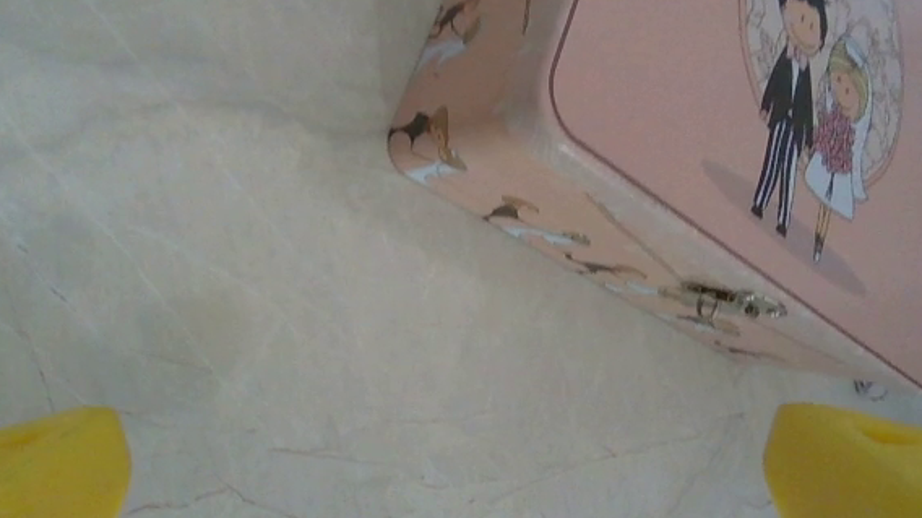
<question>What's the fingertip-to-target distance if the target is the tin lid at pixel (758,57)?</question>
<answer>~17.7 centimetres.</answer>
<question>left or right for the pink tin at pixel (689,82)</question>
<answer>Right.</answer>
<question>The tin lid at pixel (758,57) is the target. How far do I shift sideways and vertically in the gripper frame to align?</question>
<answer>Right by 10.5 centimetres, up by 2.2 centimetres.</answer>
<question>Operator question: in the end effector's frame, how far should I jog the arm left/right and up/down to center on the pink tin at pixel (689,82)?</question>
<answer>Right by 7.3 centimetres, up by 2.1 centimetres.</answer>
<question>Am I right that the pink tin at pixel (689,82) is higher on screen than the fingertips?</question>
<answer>Yes.</answer>
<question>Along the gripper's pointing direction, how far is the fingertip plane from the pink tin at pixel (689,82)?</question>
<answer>~11.6 centimetres.</answer>
